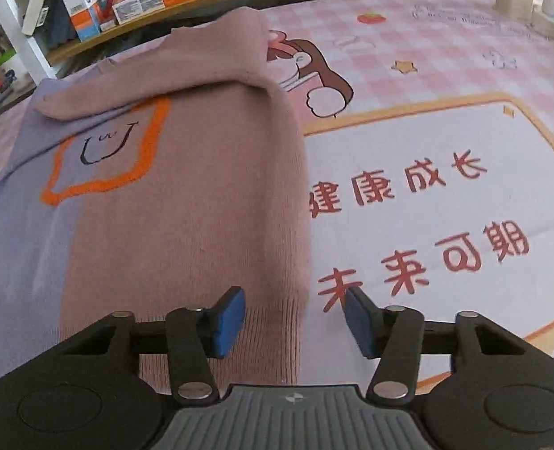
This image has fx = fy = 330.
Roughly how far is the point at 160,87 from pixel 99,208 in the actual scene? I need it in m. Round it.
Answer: 0.15m
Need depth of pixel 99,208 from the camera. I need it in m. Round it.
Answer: 0.24m
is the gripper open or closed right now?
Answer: it's open
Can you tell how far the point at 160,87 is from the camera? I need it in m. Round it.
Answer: 0.31m
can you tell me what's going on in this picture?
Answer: a black two-fingered gripper is over a partly folded piece of brownish-pink and lavender fabric lying on a printed cover.
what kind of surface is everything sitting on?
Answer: it's a flat surface with a pink checked and white printed cover that has red characters on it.
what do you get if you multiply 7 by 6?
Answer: 7 times 6 is 42.
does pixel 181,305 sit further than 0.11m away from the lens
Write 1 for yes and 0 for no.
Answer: 1
